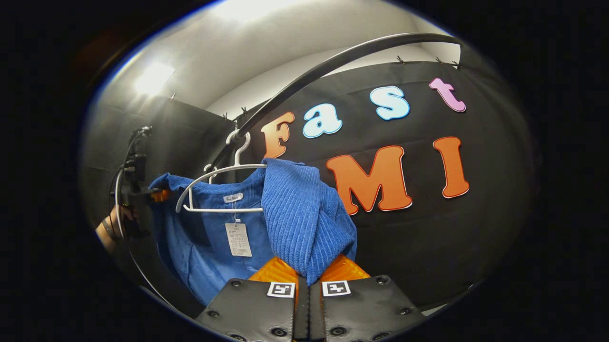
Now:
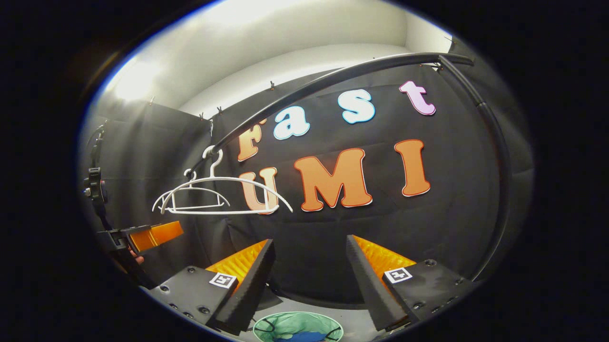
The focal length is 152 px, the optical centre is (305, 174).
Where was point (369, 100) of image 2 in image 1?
[402, 97]
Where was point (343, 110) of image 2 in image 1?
[377, 106]
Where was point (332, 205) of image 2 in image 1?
[368, 209]
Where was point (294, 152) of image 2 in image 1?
[326, 151]
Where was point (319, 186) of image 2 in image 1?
[354, 188]
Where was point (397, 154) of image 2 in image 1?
[437, 152]
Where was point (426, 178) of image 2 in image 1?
[465, 178]
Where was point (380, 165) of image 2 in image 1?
[419, 164]
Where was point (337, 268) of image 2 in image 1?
hidden
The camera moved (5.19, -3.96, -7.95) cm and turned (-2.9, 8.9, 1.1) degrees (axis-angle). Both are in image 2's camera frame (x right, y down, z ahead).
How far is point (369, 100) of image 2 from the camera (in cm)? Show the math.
In image 1: (402, 97)
Lens distortion: too large to triangulate
Estimated depth ~ 77.5 cm
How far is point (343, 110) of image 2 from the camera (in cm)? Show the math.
In image 1: (377, 106)
Lens distortion: too large to triangulate
Estimated depth ~ 83.0 cm
